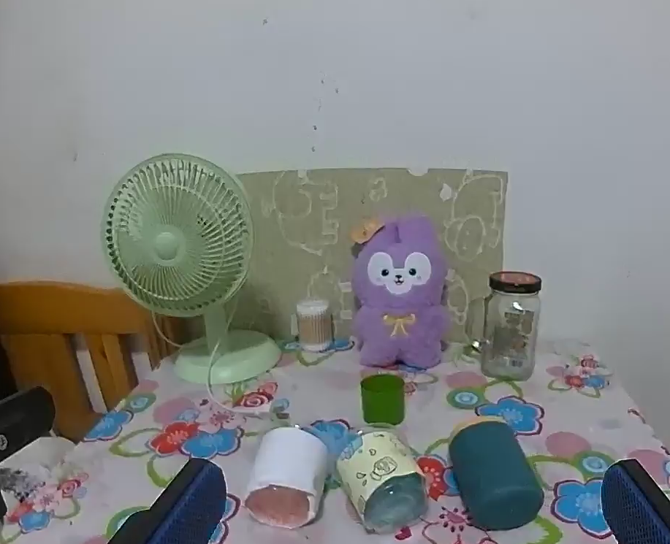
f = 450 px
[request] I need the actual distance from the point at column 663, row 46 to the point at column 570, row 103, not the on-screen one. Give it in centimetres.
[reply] about 22.7 cm
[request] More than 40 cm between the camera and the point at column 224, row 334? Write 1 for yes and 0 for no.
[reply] 1
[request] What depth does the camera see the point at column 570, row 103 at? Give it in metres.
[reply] about 0.609 m
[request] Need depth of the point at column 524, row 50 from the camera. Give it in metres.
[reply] about 0.604 m
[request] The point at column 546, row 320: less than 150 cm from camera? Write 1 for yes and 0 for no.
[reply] 1
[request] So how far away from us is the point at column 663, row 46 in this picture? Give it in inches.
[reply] about 21.5 in
